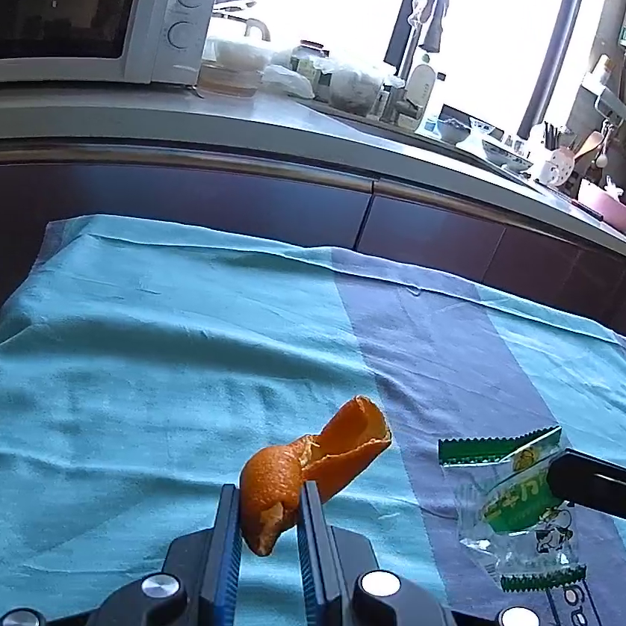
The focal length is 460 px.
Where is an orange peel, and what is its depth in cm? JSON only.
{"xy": [334, 456], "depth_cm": 13.7}
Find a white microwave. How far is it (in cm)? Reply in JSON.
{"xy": [72, 13], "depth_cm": 47.9}
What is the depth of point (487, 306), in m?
0.435
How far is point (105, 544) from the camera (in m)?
0.166
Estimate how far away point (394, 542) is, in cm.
20.0
